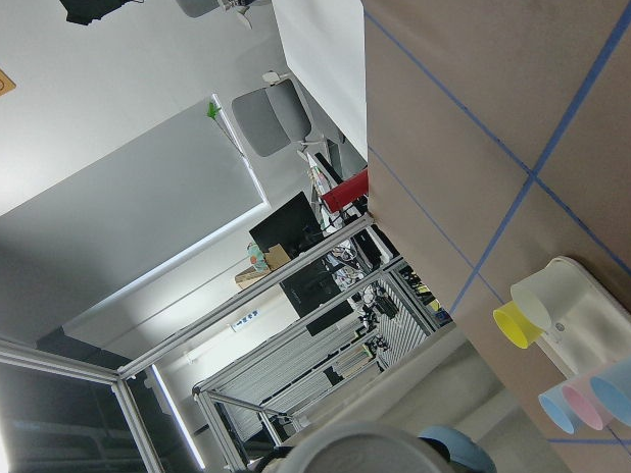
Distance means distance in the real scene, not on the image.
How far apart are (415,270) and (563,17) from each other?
1019 mm

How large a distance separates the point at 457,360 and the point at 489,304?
928 millimetres

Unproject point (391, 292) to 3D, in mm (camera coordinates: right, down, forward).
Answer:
(335, 245, 2078)

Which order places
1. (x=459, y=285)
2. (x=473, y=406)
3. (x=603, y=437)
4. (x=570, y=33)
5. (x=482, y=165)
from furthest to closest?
(x=473, y=406), (x=459, y=285), (x=603, y=437), (x=482, y=165), (x=570, y=33)

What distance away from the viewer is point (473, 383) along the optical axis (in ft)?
6.076

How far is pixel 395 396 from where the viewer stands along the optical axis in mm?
1845

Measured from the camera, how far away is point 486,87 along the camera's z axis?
0.619 meters

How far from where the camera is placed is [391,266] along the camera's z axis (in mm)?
2071

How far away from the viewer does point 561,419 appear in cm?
74.6

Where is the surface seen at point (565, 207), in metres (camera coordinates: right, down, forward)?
(0.327, -0.038, 0.616)

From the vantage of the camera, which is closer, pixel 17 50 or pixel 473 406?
pixel 473 406

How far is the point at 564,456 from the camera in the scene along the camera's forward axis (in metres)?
1.176

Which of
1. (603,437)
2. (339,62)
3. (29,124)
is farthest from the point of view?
(29,124)

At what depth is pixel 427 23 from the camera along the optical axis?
2.148 feet

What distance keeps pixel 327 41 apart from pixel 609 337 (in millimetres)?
994

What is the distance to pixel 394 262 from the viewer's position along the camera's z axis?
81.62 inches

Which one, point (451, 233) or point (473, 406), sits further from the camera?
point (473, 406)

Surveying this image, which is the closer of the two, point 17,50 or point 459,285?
point 459,285

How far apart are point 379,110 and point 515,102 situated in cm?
41.9

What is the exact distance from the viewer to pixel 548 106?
537 millimetres

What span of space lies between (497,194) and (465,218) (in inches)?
6.39

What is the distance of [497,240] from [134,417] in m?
1.082

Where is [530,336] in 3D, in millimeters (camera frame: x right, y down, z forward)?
(337, 158, 740)
